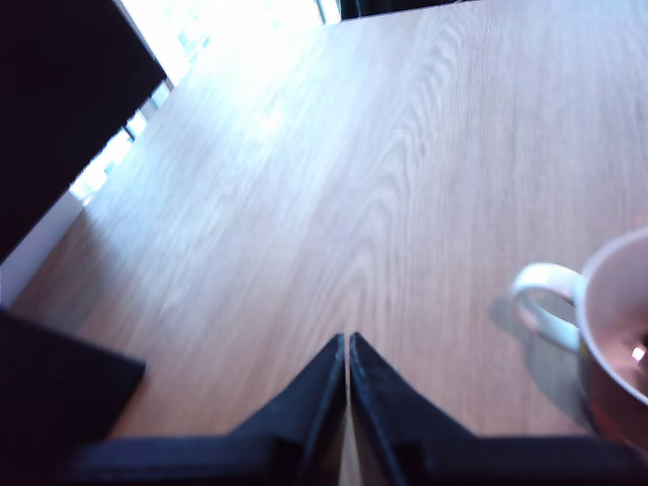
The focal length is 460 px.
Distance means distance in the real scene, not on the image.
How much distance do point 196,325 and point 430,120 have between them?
0.828 feet

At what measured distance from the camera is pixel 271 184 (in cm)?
40.7

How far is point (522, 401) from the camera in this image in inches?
9.22

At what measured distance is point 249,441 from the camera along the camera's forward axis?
0.058m

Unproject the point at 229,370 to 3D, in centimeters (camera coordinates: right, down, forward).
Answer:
(-6.1, 8.3, 30.1)

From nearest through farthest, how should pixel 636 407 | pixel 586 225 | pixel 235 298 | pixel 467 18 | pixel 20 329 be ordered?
pixel 636 407, pixel 586 225, pixel 235 298, pixel 20 329, pixel 467 18

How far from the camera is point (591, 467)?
0.170 ft

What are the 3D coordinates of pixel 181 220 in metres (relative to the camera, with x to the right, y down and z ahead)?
(-0.128, -0.021, 0.416)

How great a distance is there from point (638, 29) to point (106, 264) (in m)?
0.496

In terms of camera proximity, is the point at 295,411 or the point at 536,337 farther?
the point at 536,337

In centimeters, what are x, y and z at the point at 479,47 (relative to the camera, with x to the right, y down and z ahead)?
(14.7, -18.6, 43.7)

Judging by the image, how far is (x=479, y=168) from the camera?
34.1 cm

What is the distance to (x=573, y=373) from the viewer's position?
235 millimetres

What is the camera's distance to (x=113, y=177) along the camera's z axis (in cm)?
50.4

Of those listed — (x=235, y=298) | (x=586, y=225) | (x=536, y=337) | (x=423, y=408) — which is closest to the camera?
(x=423, y=408)

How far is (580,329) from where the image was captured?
0.170 meters

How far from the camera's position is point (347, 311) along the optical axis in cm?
30.0

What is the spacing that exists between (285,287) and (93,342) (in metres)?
0.157

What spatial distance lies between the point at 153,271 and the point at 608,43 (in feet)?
1.388

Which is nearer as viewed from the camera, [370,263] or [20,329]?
[370,263]

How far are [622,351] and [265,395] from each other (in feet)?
0.629

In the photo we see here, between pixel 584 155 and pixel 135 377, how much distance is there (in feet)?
1.125

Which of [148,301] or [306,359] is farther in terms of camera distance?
[148,301]
